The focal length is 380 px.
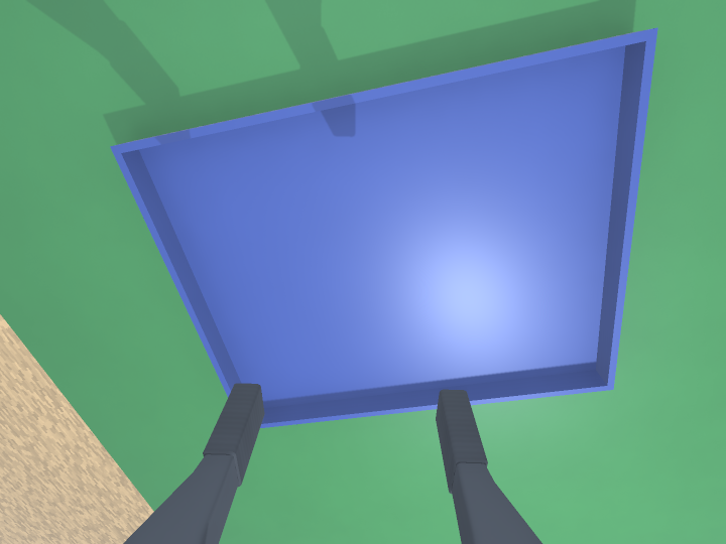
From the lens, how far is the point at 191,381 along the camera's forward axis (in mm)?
291

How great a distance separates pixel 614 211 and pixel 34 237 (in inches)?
13.70

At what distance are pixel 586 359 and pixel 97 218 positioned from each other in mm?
331

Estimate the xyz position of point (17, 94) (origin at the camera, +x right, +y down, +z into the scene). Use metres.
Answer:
(-0.184, -0.095, 0.203)

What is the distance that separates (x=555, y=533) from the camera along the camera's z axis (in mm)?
357

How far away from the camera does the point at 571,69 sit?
185 millimetres

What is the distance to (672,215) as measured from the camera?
0.715 feet

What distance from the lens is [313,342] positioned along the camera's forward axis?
26.5 centimetres

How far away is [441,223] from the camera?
223 millimetres

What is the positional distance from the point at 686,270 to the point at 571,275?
69mm

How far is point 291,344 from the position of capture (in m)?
0.267

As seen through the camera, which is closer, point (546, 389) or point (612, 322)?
point (612, 322)

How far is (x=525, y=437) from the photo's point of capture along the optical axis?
303 millimetres

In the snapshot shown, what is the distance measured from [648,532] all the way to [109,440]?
48.9 cm

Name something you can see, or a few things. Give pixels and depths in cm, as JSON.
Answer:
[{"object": "tray", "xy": [411, 234], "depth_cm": 22.6}]

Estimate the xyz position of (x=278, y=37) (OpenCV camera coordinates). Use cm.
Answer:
(-4.1, -11.5, 18.7)

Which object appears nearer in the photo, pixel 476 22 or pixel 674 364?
pixel 476 22
